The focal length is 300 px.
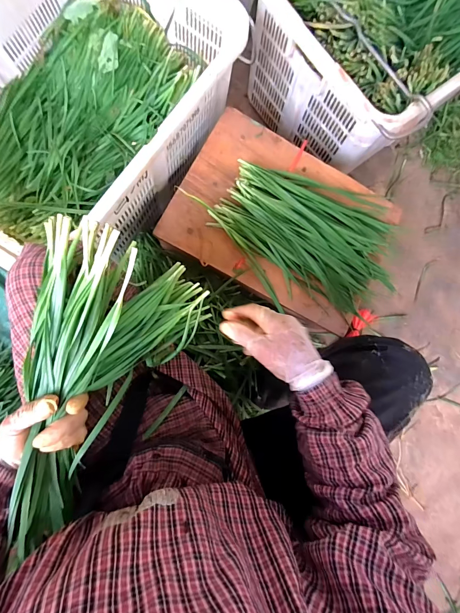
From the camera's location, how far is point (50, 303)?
0.334 meters

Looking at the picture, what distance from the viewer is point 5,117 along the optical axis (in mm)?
696

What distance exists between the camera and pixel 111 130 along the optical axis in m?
0.731

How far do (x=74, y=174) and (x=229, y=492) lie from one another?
69.7cm

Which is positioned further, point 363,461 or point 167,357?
point 167,357

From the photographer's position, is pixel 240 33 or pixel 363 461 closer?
pixel 363 461

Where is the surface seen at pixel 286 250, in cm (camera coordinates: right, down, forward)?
(11.3, -11.1, 60.6)

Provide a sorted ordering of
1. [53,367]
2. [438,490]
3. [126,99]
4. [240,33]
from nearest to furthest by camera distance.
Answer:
[53,367] < [240,33] < [126,99] < [438,490]

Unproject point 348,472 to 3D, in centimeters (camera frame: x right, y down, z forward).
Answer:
(13.6, 19.2, 35.0)

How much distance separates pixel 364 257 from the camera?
0.631 m

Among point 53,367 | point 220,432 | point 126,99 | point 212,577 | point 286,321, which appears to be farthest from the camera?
point 126,99

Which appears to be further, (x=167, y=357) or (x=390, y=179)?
(x=390, y=179)

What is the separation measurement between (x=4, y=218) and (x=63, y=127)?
253 mm

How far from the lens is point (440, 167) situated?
0.985 meters

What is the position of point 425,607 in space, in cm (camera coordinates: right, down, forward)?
(18.0, 27.8, 28.1)

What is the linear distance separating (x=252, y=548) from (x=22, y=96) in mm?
976

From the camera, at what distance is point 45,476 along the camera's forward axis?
1.176 ft

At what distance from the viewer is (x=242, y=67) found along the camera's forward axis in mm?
895

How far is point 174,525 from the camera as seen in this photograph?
0.966 ft

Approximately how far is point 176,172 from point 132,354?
0.546 meters

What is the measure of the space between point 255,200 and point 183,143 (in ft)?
0.795

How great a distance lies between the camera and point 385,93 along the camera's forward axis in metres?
0.618

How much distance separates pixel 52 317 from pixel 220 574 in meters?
0.299
